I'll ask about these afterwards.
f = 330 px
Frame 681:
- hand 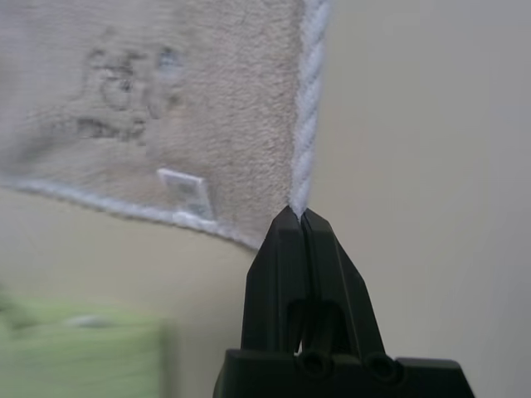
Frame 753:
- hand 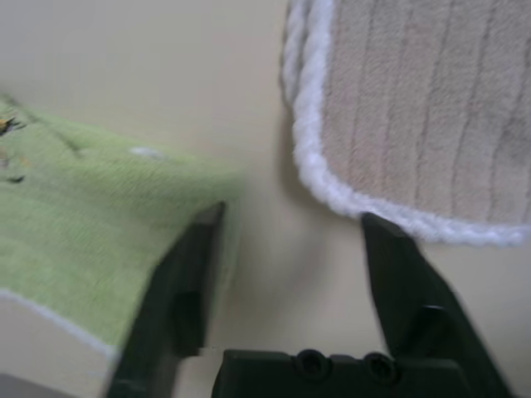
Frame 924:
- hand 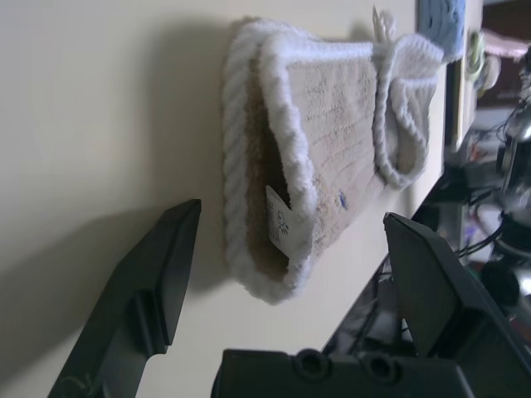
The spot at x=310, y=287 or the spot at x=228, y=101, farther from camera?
spot at x=310, y=287
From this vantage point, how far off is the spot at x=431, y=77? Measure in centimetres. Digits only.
32.4
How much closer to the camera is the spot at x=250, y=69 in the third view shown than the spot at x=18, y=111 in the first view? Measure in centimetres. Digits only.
4.1
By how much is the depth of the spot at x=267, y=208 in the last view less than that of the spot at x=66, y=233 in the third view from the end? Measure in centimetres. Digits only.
4.7
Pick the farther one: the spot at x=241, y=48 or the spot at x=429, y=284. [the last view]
spot at x=241, y=48
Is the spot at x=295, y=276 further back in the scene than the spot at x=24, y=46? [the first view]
No
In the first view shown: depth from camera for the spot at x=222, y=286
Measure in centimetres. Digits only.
18.7
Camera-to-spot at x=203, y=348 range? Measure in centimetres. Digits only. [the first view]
19.2
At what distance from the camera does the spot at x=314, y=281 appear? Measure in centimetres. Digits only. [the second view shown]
20.1
